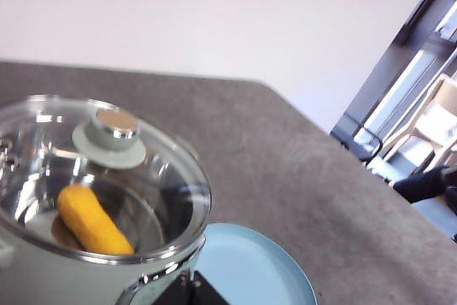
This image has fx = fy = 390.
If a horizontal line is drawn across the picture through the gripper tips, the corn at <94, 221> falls above it.
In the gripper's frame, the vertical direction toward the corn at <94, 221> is down.
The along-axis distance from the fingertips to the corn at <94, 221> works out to 9.9 in.
